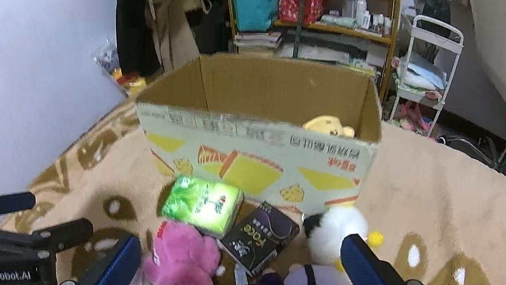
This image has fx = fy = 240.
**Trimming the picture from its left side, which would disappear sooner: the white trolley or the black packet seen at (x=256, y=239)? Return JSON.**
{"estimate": "the black packet"}

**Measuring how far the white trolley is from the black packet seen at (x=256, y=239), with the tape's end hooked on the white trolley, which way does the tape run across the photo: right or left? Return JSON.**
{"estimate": "left"}

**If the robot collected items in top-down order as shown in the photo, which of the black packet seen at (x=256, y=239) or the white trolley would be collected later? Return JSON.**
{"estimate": "the black packet"}

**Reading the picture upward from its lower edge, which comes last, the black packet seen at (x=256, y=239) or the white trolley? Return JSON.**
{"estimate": "the white trolley"}

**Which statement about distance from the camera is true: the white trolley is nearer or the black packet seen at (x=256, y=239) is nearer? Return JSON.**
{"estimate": "the black packet is nearer"}

